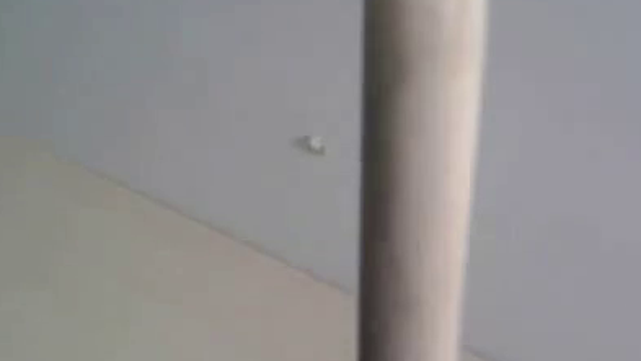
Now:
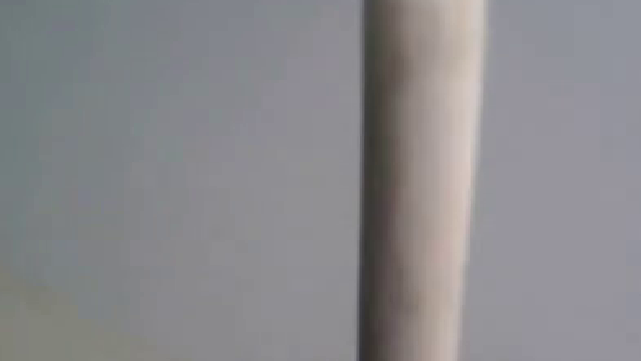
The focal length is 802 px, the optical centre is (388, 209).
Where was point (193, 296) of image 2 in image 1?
[81, 101]
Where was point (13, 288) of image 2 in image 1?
out of view
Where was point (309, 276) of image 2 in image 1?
[210, 79]
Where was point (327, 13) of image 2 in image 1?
out of view
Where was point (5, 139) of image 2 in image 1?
out of view
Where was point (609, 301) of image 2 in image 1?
[541, 101]
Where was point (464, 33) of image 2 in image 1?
moved
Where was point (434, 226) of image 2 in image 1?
moved
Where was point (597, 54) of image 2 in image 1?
out of view
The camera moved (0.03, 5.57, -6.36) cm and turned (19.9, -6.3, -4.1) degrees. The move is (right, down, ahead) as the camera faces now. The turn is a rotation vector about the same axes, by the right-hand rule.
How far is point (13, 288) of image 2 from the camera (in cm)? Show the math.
Match in image 1: out of view, so can't triangulate
Estimated depth ≈ 87.1 cm
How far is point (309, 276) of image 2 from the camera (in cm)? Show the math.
Match in image 1: (210, 79)
Lens distortion: small
Corrected for the turn = (210, 79) rotated by (-19.9, 6.3, 4.1) degrees = (301, 351)
Parallax in y = 351 - 276 = 75 px
Pixels from centre = 351 - 209 = 142 px
Depth = (focal length * move down - pixels from centre * move ahead) / parallax = (802 * 5.57 - 142 * (-6.36)) / 75 = (4467.14 - (-903.12)) / 75 = 5370.26 / 75 = 71.6 cm
